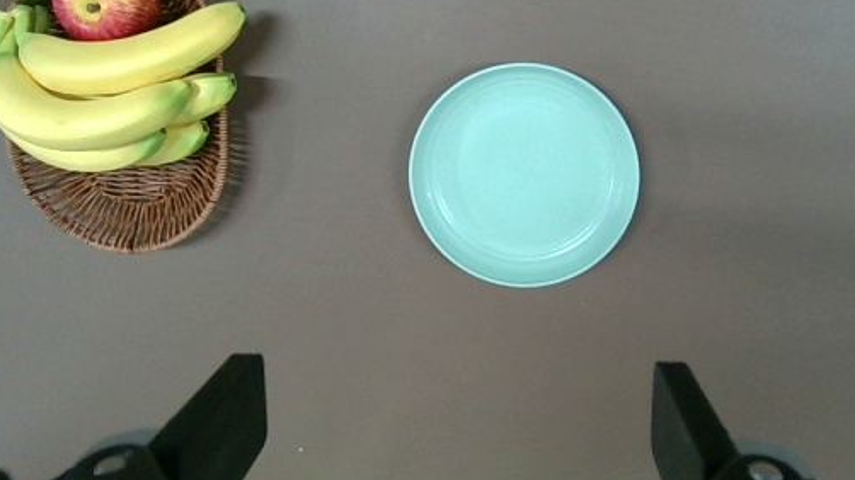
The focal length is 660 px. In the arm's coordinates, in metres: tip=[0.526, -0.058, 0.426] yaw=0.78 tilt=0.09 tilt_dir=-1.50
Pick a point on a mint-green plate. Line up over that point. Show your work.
Mint-green plate: pixel (523, 162)
Where the gripper would land: (517, 144)
Offset right in the image ≈ 0.006 m
Offset up in the image ≈ -0.016 m
Image right, in the arm's axes = (cos(yaw), sin(yaw)) = (cos(0.78), sin(0.78)) = (0.711, 0.703)
Image up, in the arm's axes = (-sin(yaw), cos(yaw)) = (-0.703, 0.711)
Move = offset right × image right + offset up × image up = 0.006 × (0.711, 0.703) + (-0.016) × (-0.703, 0.711) = (0.016, -0.007) m
Target = tip + move = (0.526, -0.058) + (0.016, -0.007) = (0.542, -0.065) m
Distance to move = √(0.016² + (-0.007)²) = 0.017 m
Already lined up (within 0.02 m)? 0.017 < 0.02, so yes
